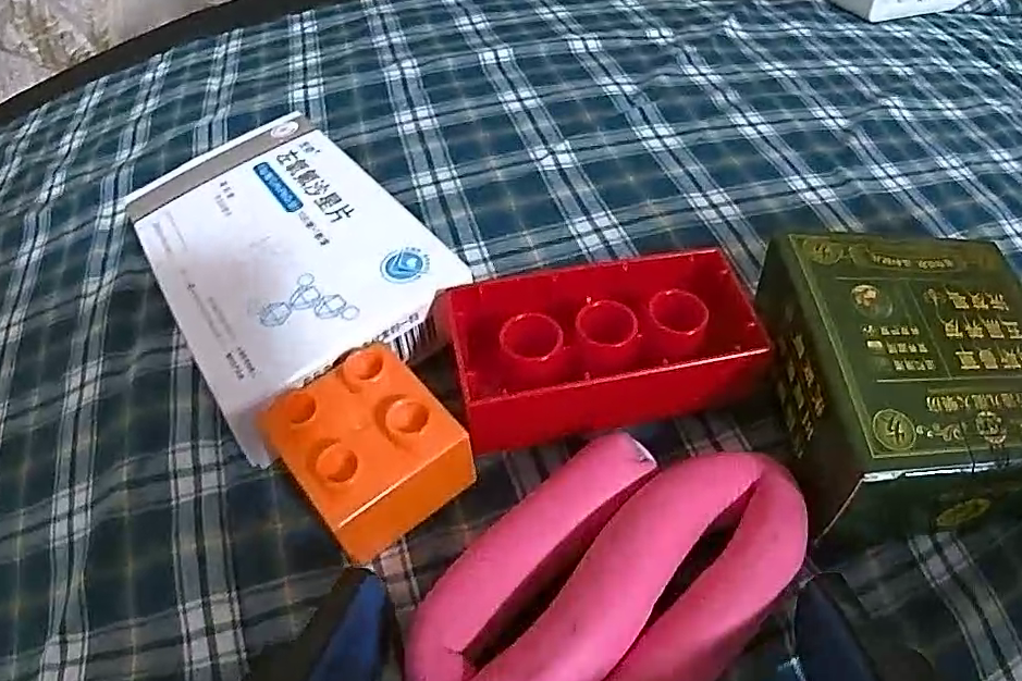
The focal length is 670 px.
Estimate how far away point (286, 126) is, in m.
0.18
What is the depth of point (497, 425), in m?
0.13
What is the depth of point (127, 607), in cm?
11.2
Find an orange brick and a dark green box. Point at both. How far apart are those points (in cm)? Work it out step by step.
Orange brick: pixel (366, 441), depth: about 12.0 cm
Dark green box: pixel (927, 401), depth: about 11.6 cm
Gap in the image plane: about 10.6 cm
Depth gap = 12.0 - 11.6 = 0.4 cm
Straight-line distance = sqrt(gap in the image plane^2 + depth gap^2) = sqrt(10.6^2 + 0.4^2) = 10.6 cm
